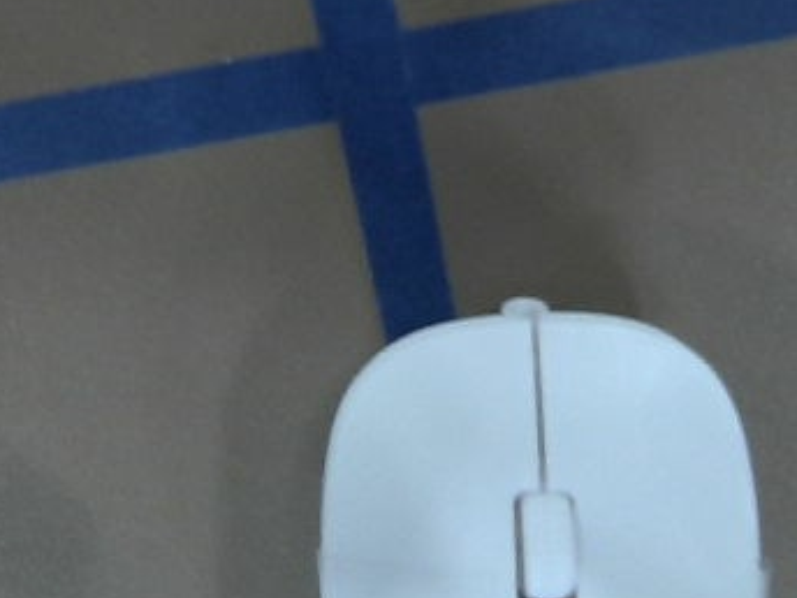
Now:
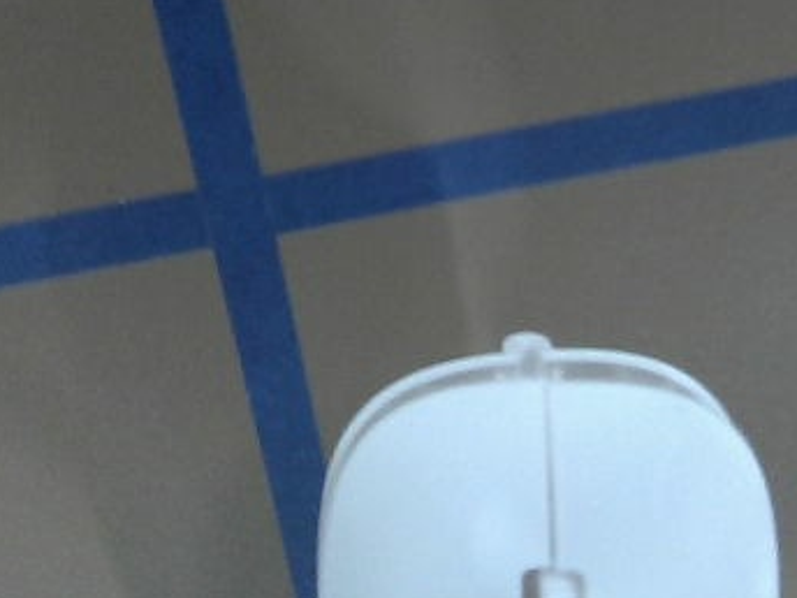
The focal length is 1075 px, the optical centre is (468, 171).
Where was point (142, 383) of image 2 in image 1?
[239, 236]
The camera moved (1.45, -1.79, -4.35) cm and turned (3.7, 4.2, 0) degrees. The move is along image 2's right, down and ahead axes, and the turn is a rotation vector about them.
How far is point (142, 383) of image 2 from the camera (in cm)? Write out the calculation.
Match in image 1: (239, 236)
Lens distortion: small
With the camera's turn undone = (239, 236) rotated by (-3.7, -4.2, 0) degrees = (153, 308)
Shift in y = 308 − 383 = -75 px
Pixels from centre = 308 − 171 = 137 px
Depth = (focal length × move down − pixels from centre × move ahead) / shift = (1075 × (-1.79) − 137 × (-4.35)) / (-75) = (-1924.25 − (-595.95)) / (-75) = -1328.3 / (-75) = 17.7 cm
